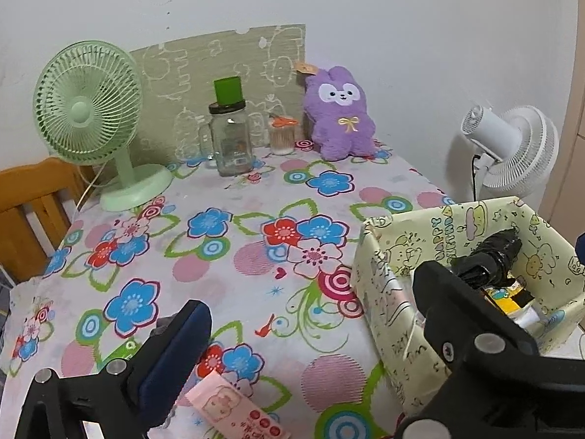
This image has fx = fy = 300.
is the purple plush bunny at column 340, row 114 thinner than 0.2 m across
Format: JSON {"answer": true}
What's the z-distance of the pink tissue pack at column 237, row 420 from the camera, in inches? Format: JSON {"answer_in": 7.8}
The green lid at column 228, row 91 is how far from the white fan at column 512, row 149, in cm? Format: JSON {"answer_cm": 71.0}
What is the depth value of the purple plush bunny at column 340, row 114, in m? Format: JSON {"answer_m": 0.598}
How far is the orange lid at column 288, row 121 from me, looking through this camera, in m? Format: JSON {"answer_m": 0.601}
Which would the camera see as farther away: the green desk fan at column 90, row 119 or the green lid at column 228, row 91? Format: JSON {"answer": "green lid"}
